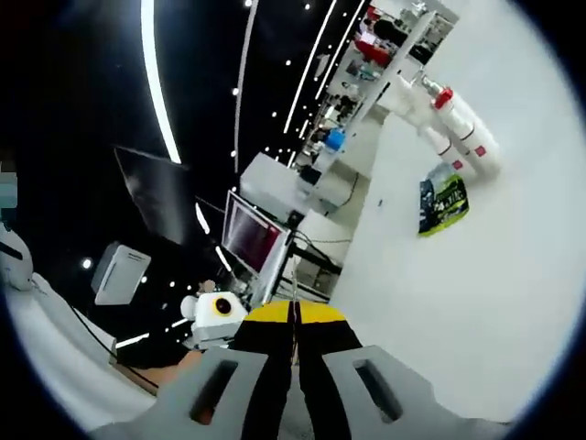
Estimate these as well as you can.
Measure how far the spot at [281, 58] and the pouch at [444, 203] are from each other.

4.32m

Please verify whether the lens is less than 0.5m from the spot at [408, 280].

Yep

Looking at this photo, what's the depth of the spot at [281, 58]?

3.03m

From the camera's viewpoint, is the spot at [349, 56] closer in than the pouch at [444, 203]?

Nope

